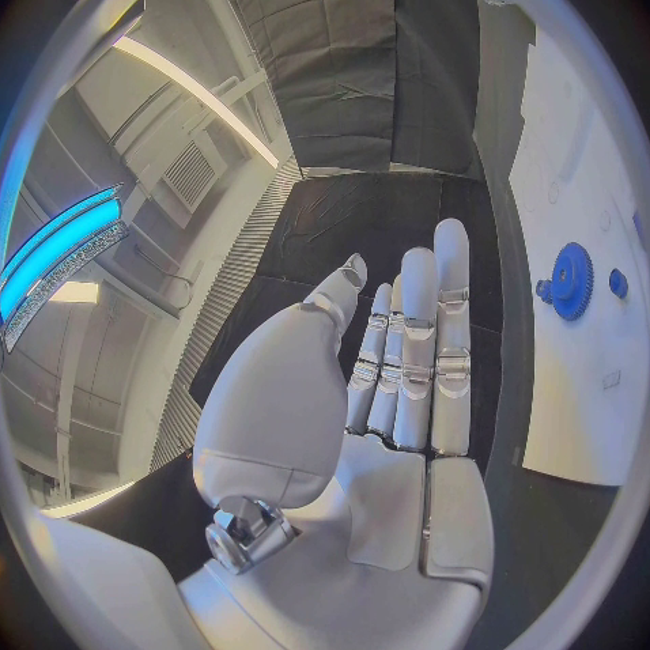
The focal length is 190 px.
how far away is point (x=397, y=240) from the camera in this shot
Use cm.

79.5 cm

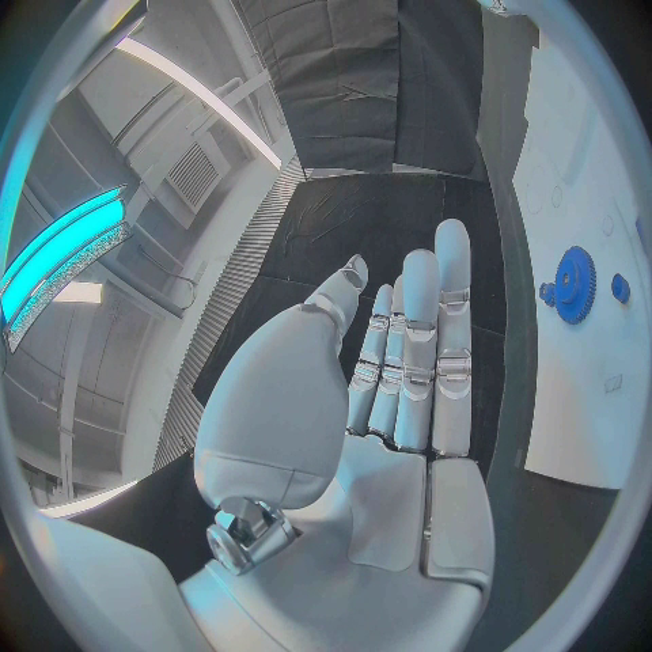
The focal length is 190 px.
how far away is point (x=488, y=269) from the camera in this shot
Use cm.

61.4 cm

